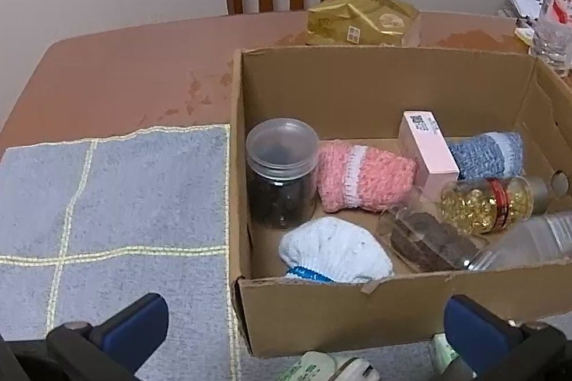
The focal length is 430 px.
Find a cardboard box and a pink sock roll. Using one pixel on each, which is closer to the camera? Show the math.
Cardboard box: pixel (351, 94), depth ≈ 36.7 cm
Pink sock roll: pixel (368, 179), depth ≈ 33.3 cm
Comparison: 33.3 < 36.7
Answer: pink sock roll
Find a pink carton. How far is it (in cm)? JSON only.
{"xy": [423, 142], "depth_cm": 35.8}
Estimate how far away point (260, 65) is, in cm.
33.6
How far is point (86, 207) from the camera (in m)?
0.344
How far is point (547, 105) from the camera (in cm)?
34.8
